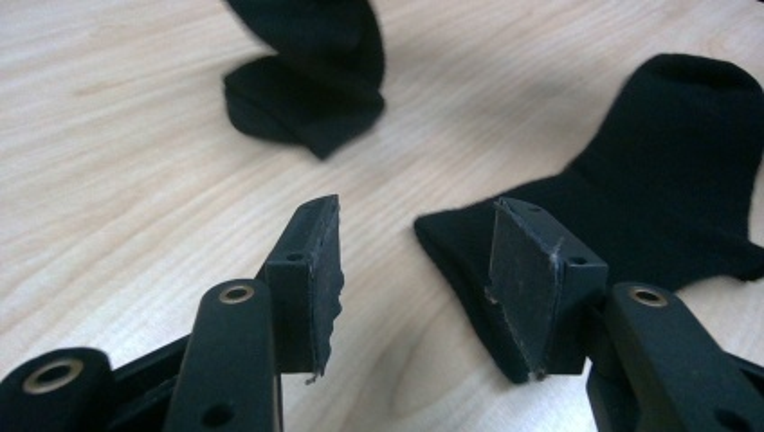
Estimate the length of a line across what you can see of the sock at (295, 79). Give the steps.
Actual size ≈ 8.7 cm
Endpoints: (224, 79), (381, 79)
Apparent size = 381 - 224 = 157 px
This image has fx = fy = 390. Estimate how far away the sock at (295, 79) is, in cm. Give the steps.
Distance = focal length · actual size / apparent size = 390 · 8.7 / 157 = 21.6 cm
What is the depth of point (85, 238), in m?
0.153
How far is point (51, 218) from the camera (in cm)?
15.7
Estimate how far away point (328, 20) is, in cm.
16.3
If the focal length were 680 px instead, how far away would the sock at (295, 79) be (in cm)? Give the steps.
Distance = focal length · actual size / apparent size = 680 · 8.7 / 157 = 37.7 cm
